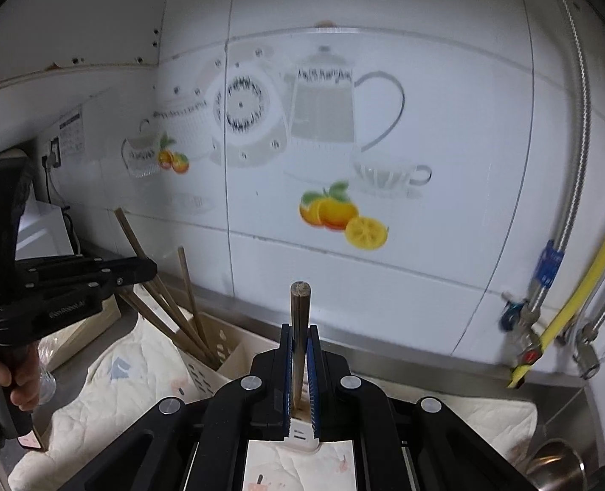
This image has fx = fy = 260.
1. Which object, point (179, 316) or point (114, 144), has more distance to the camera?
Point (114, 144).
2. Which of point (136, 221) and point (156, 179) is at the greater distance from the camera?
Point (136, 221).
3. distance from point (156, 179) to point (179, 316)? A rough figure will do.
About 9 inches.
4. Does point (238, 254) lie farther from the camera than point (102, 280)? (yes/no)
Yes.
5. camera to point (459, 118) distance pls
A rough figure will do.
About 8 inches.
6. how far apart point (459, 118) and point (238, 254)
A rough figure will do.
About 12 inches.
7. How far would I have to move to get from point (136, 221) to point (102, 280) in a straight line? A rough figure will do.
About 13 inches.
